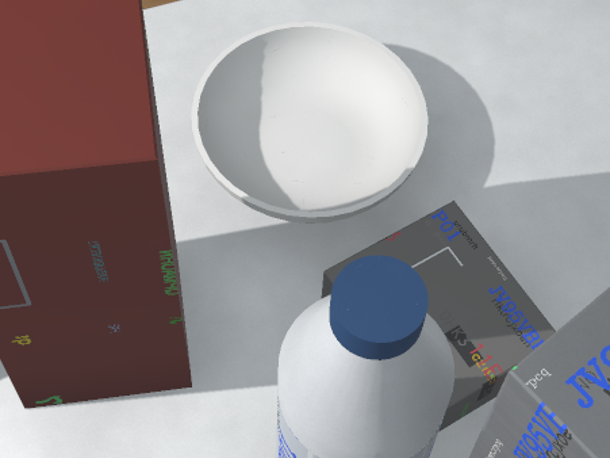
<question>Tell me how far into the scene the box at (53, 189) sits, measured from the camera. Answer in a sentence.</question>
<answer>Along the camera's viewing axis, the box at (53, 189) is 0.378 m out.</answer>
<question>In this picture, how far from the camera is the bowl at (309, 121)? Answer in a sentence.</question>
<answer>From the look of it, the bowl at (309, 121) is 0.605 m from the camera.</answer>
<question>Distance of the surface at (146, 244) from the lens? Answer in a sentence.</question>
<answer>Relative to the camera, the surface at (146, 244) sits at a depth of 0.417 m.</answer>
<question>Tell me how far into the scene the surface at (286, 446) sits, measured from the camera. Answer in a sentence.</question>
<answer>From the look of it, the surface at (286, 446) is 0.436 m from the camera.</answer>
